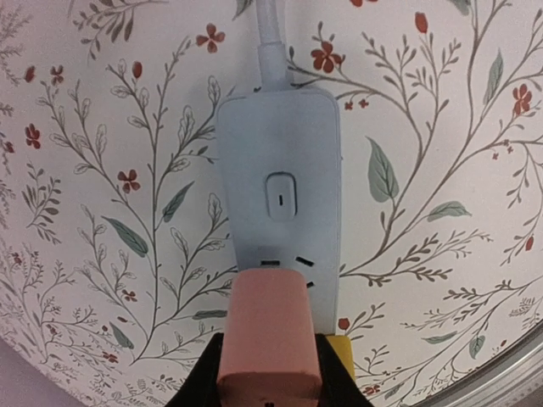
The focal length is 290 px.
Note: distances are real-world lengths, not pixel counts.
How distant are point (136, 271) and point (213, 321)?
0.059 metres

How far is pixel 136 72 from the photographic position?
0.388ft

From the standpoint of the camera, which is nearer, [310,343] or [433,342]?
[310,343]

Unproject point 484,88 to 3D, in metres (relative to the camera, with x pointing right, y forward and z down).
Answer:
(0.101, 0.103, -0.052)

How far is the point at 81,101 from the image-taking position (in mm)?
126

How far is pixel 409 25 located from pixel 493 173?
0.277 ft

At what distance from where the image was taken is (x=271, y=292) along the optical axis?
9.0cm

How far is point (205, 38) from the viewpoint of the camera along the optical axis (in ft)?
0.361

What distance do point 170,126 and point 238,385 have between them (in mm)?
110

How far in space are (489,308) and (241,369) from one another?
0.188 metres

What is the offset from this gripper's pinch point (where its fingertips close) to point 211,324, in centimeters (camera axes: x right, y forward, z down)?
(-3.8, 8.5, 3.0)

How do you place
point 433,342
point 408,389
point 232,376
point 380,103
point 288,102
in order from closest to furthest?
point 232,376 → point 288,102 → point 380,103 → point 433,342 → point 408,389

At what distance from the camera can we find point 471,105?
107 millimetres

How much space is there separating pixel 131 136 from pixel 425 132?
140mm

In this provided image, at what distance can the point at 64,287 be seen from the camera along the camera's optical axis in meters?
0.187

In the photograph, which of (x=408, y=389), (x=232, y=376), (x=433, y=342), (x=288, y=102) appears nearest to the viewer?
(x=232, y=376)

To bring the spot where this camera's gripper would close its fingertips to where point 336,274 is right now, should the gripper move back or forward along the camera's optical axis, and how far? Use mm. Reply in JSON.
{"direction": "forward", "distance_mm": 26}

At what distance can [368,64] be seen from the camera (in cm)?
10.7

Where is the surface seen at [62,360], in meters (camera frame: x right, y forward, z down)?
(-0.249, 0.250, 0.196)

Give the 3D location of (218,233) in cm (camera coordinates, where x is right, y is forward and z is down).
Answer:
(-2.6, 14.7, 1.8)

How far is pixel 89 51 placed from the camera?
11.5cm

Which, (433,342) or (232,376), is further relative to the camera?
(433,342)

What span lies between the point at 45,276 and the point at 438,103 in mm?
294

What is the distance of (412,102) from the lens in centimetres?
11.1

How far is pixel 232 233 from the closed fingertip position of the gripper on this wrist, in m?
0.047

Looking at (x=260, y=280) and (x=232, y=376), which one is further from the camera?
(x=260, y=280)

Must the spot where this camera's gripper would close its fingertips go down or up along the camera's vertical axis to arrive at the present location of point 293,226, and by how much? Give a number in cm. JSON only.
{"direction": "up", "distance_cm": 4.2}
